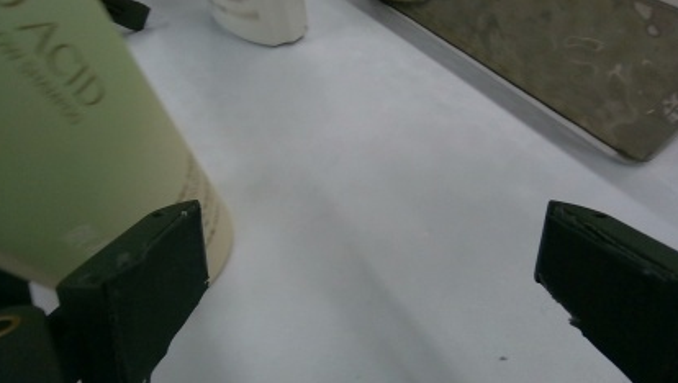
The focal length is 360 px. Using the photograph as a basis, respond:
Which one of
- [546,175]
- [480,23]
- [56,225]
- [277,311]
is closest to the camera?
[56,225]

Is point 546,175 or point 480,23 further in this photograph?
point 480,23

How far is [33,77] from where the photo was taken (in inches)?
3.16

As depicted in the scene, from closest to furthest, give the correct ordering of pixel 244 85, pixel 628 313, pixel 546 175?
1. pixel 628 313
2. pixel 546 175
3. pixel 244 85

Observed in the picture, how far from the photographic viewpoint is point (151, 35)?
30.7 cm

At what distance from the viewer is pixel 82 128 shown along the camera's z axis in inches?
3.70

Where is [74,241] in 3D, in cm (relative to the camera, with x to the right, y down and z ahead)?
(-7.9, 1.5, 10.6)

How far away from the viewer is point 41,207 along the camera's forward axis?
9.4cm

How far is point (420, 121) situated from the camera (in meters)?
0.228

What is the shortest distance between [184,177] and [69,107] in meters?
0.053

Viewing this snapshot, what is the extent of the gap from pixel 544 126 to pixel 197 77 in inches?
9.62

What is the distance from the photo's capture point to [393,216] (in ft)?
0.631

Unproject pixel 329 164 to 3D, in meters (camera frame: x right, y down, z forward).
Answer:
(-0.005, -0.016, 0.215)

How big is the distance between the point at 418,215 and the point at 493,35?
0.132 m

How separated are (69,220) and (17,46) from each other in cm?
4.7

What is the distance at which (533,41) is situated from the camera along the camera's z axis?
0.207 metres

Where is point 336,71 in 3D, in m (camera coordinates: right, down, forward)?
(-0.002, -0.088, 0.261)

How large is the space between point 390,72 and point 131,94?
0.186 meters

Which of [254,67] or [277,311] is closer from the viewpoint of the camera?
[277,311]

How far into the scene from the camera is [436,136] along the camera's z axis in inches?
8.68

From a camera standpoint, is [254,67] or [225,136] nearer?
[225,136]

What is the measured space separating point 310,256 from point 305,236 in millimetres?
12

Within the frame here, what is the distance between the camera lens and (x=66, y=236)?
0.338 feet
